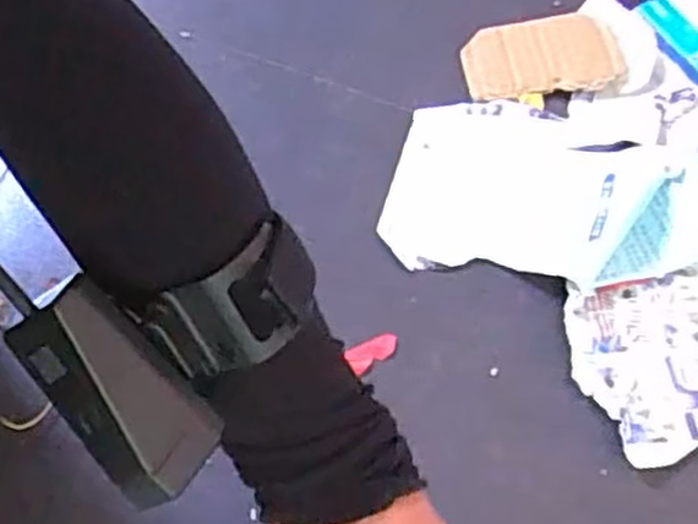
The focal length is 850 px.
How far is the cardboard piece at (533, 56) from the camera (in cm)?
57.8
